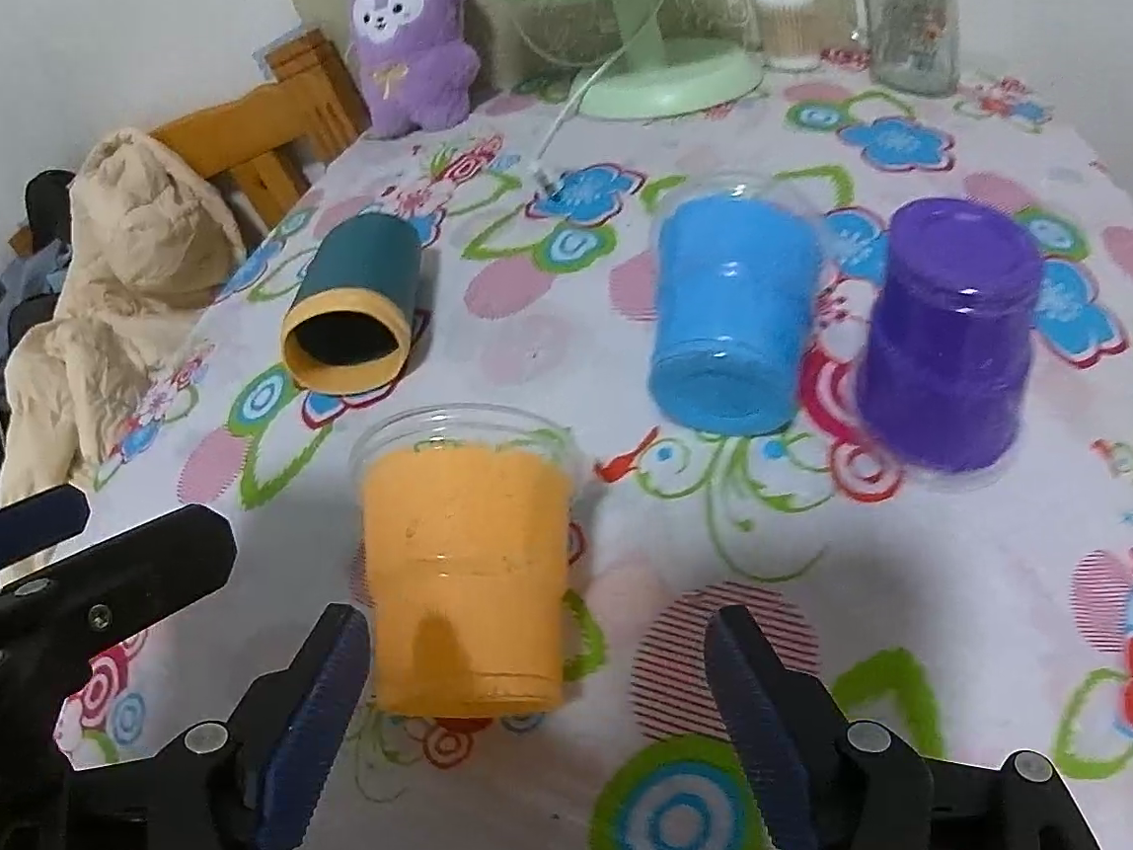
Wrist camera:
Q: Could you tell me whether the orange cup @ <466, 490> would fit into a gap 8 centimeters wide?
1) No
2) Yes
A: 2
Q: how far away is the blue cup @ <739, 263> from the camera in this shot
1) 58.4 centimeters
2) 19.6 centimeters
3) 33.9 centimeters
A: 2
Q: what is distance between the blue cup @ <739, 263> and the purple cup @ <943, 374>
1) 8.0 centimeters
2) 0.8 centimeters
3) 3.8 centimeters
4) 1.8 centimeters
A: 1
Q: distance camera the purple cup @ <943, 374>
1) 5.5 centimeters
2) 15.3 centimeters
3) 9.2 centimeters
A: 2
